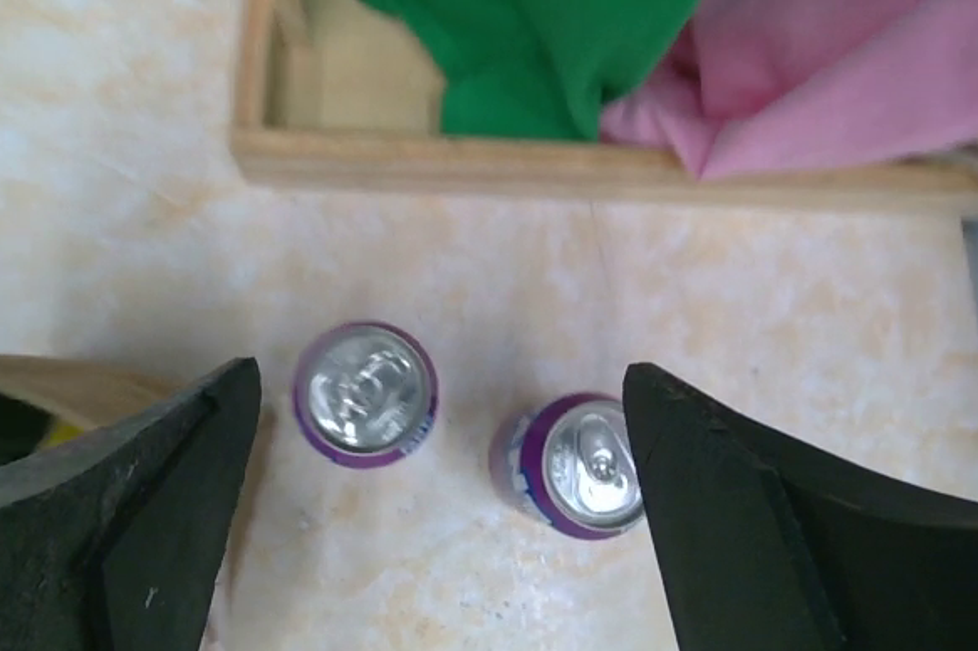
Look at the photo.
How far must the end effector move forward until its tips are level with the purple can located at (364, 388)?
About 6.6 cm
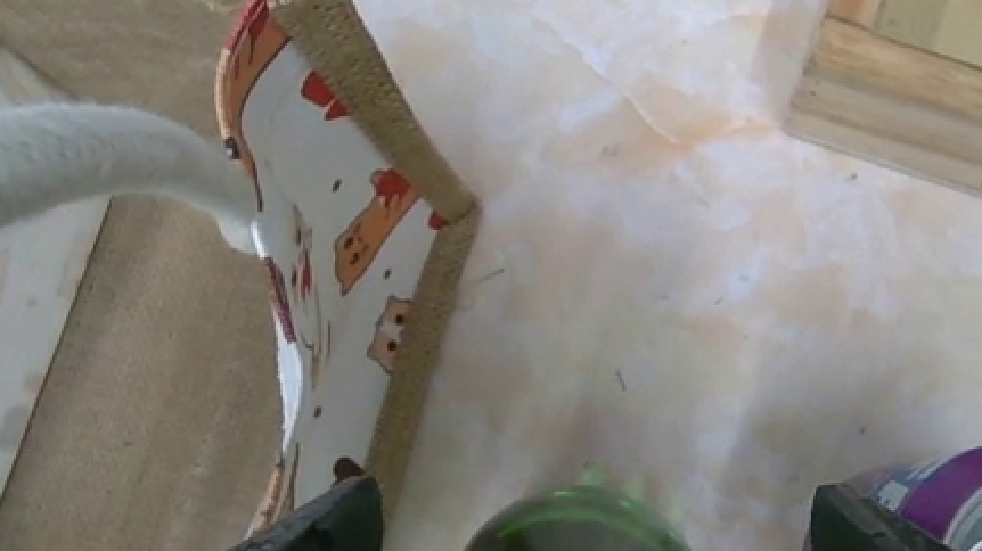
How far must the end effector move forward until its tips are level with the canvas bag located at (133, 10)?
About 11.7 cm
